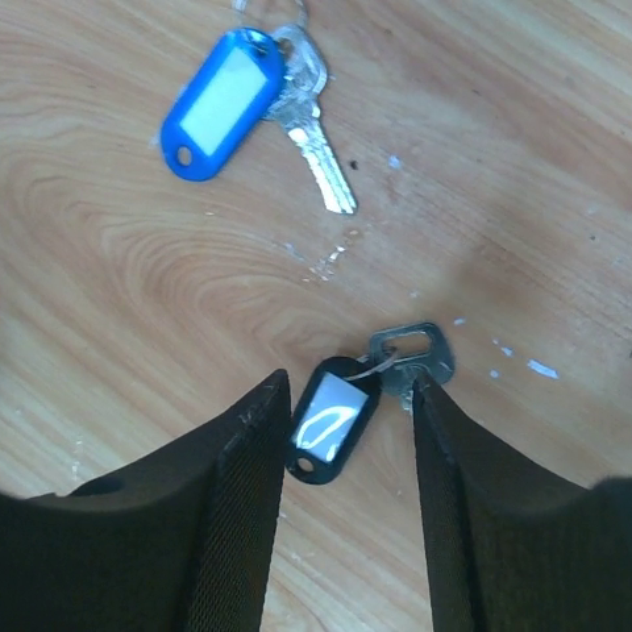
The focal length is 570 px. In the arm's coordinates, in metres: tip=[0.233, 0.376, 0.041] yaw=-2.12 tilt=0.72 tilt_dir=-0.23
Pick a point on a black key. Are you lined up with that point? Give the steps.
Black key: pixel (337, 407)
Where the gripper would land if lowered straight down: (369, 367)
Error right in the picture ≈ -0.010 m
Error up in the picture ≈ -0.013 m
Picture right, in the arm's axes = (cos(yaw), sin(yaw)) = (cos(-2.12), sin(-2.12)) = (-0.522, -0.853)
Picture up, in the arm's axes = (-sin(yaw), cos(yaw)) = (0.853, -0.522)
Move = error right · picture right + error up · picture up = -0.010 · (-0.522, -0.853) + (-0.013) · (0.853, -0.522) = (-0.006, 0.015) m
Goal = tip + move = (0.233, 0.376) + (-0.006, 0.015) = (0.227, 0.391) m
Distance to move = √((-0.006)² + 0.015²) = 0.016 m
Lined up (within 0.02 m)? 0.016 < 0.02, so yes
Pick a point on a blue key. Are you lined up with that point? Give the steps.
Blue key: pixel (232, 91)
Where the gripper would land if lowered straight down: (369, 367)
Error right in the picture ≈ -0.039 m
Error up in the picture ≈ 0.078 m
Picture right, in the arm's axes = (cos(yaw), sin(yaw)) = (cos(-2.12), sin(-2.12)) = (-0.522, -0.853)
Picture up, in the arm's axes = (-sin(yaw), cos(yaw)) = (0.853, -0.522)
Move = error right · picture right + error up · picture up = -0.039 · (-0.522, -0.853) + 0.078 · (0.853, -0.522) = (0.087, -0.007) m
Goal = tip + move = (0.233, 0.376) + (0.087, -0.007) = (0.320, 0.369) m
Distance to move = √(0.087² + (-0.007)²) = 0.087 m
Lined up (within 0.02 m)? 0.087 ≥ 0.02, so no
